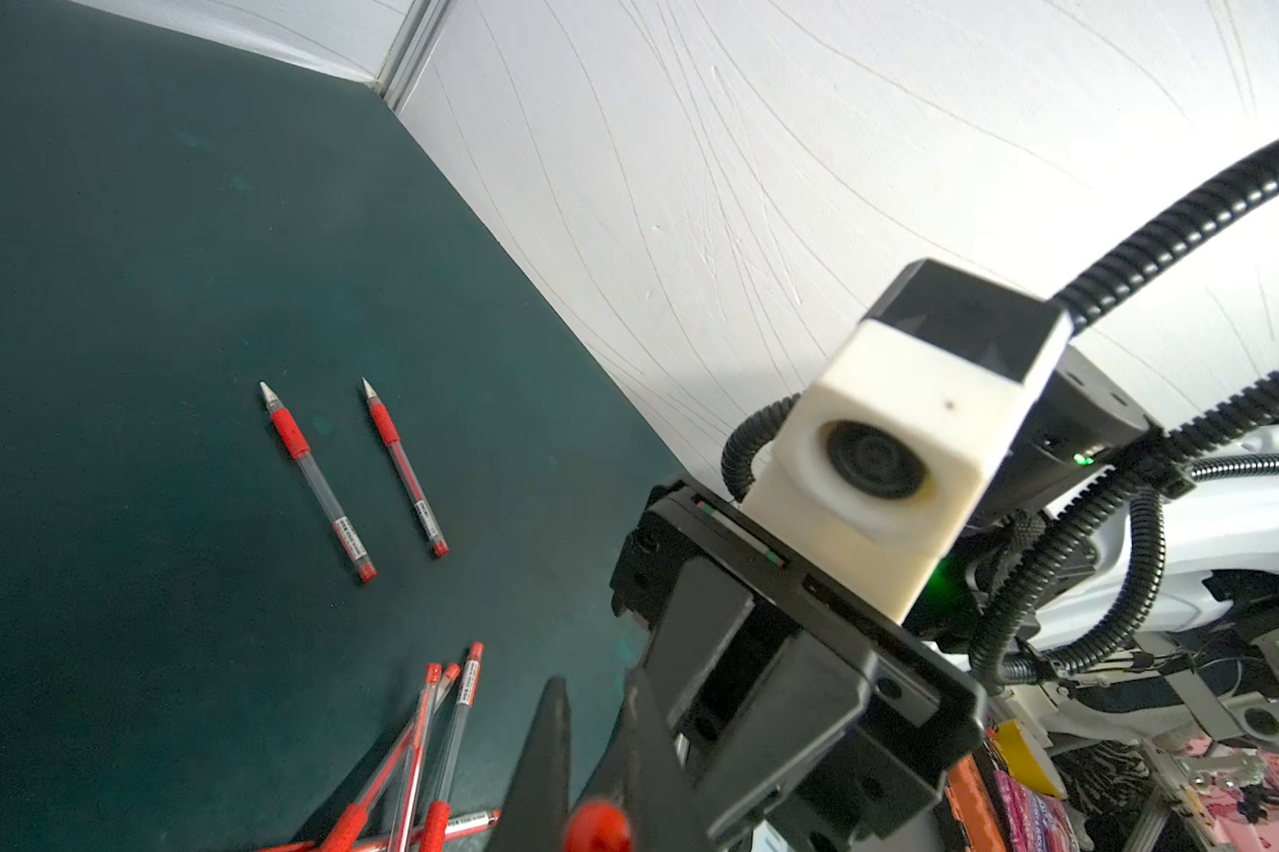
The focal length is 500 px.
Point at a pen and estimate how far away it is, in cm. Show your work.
Position in the image: (284, 422)
Edge pixels: (261, 382), (372, 577)
Size in pixels = √((372 - 261)² + (577 - 382)²) = 224 px
Physical size ≈ 13.5 cm
Distance = focal length × physical size / size in pixels = 500 × 13.5 / 224 = 30.1 cm
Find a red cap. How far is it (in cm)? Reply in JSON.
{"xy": [599, 832], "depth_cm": 6.5}
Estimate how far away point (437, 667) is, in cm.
27.5
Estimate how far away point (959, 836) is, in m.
0.555
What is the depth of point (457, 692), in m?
0.294
